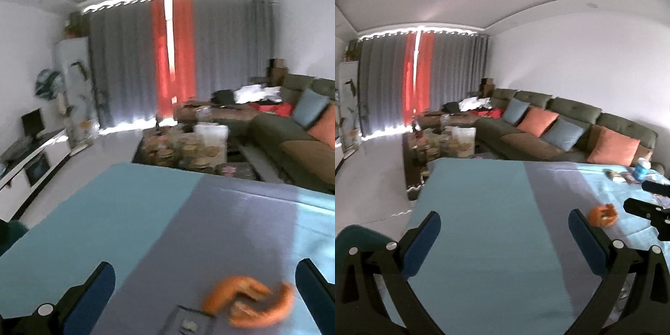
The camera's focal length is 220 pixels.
lens-to-surface at (33, 77) distance (metres) ... 2.5
the surface at (135, 38)–the table at (116, 204) distance (metres) ... 3.7
the surface at (25, 270) vs the table at (116, 204) farther ... table at (116, 204)
viewer distance to the surface at (291, 87) (metres) ... 2.4
the surface at (135, 38) depth from viewpoint (metres) ... 3.3
the surface at (284, 98) depth estimate (metres) ... 2.5
